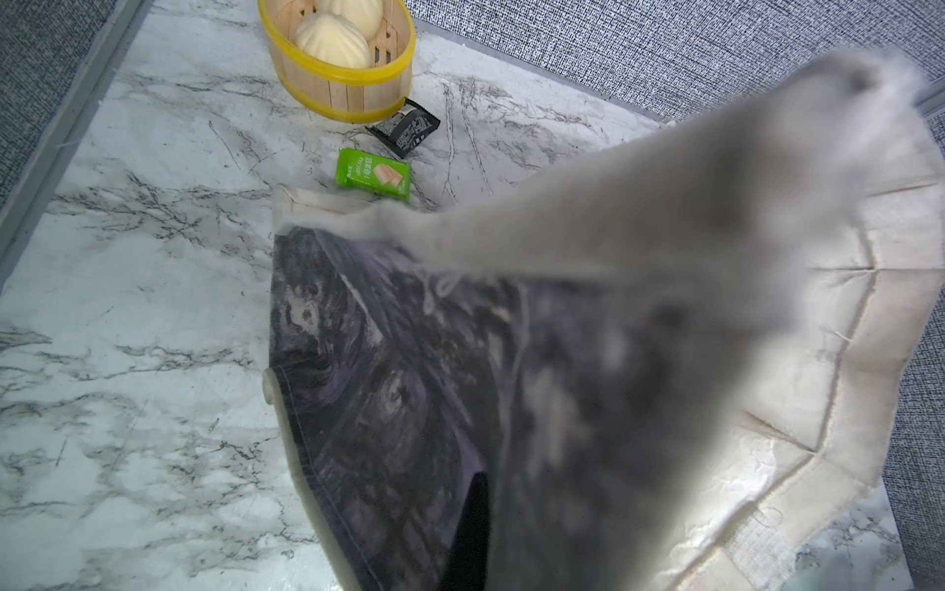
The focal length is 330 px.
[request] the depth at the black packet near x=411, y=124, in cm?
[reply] 41 centimetres
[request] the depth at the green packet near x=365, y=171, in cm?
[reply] 37 centimetres
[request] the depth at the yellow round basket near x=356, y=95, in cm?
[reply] 37 centimetres
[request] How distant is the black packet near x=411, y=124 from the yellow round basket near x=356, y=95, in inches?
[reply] 3 inches
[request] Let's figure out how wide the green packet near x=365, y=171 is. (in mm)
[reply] 43 millimetres
